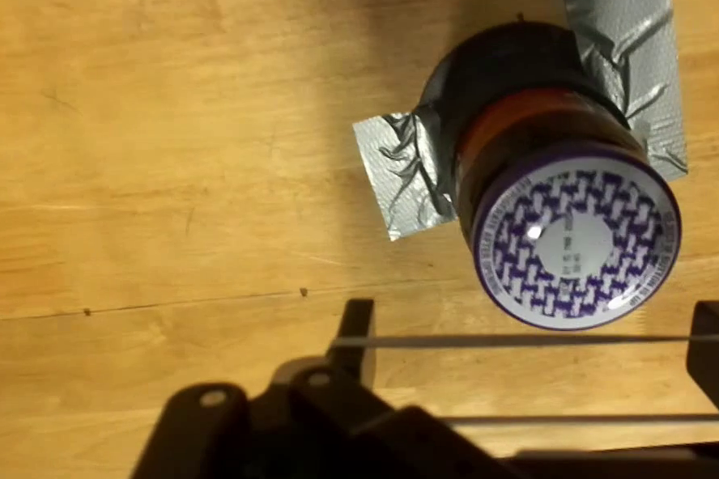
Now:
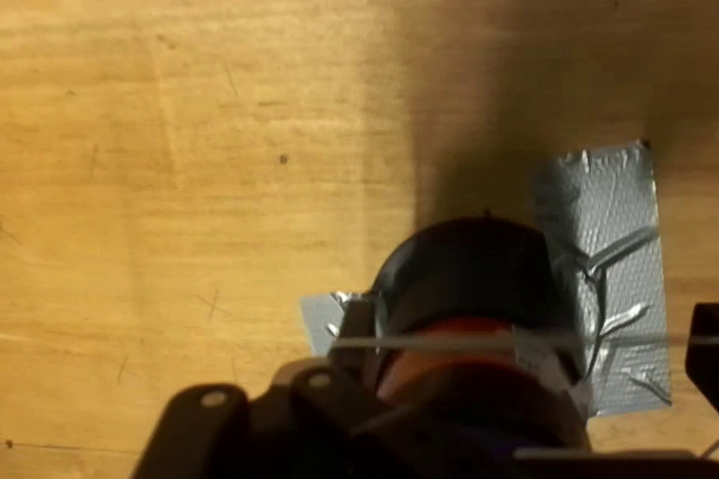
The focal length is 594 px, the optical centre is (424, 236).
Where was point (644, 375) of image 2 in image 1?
[663, 149]
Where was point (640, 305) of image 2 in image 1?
[659, 85]
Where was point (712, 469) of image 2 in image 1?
on the gripper
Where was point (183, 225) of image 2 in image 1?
[235, 68]
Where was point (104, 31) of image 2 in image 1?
out of view
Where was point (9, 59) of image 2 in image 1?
out of view
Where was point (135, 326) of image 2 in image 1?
[198, 178]
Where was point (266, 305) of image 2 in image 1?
[322, 138]
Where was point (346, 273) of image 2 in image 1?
[394, 94]
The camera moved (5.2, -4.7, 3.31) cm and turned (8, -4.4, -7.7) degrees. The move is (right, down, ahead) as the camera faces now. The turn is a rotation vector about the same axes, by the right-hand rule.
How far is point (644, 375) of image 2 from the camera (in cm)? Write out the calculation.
Match in image 1: (663, 149)
Lens distortion: small
With the camera's turn undone = (663, 149) rotated by (-8, 4.4, 7.7) degrees = (720, 267)
Disparity in y = 267 - 375 = -108 px
Pixels from centre = 267 - 236 = 31 px
Depth = (focal length * move down - pixels from centre * move ahead) / disparity = (594 * (-4.7) - 31 * 3.31) / (-108) = (-2791.8 - 102.61) / (-108) = -2894.41 / (-108) = 26.8 cm
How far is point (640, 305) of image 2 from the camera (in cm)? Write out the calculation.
Match in image 1: (659, 85)
Lens distortion: small
With the camera's turn undone = (659, 85) rotated by (-8, 4.4, 7.7) degrees = (721, 203)
Disparity in y = 203 - 305 = -102 px
Pixels from centre = 203 - 236 = -33 px
Depth = (focal length * move down - pixels from centre * move ahead) / disparity = (594 * (-4.7) - (-33) * 3.31) / (-102) = (-2791.8 - (-109.23)) / (-102) = -2682.57 / (-102) = 26.3 cm
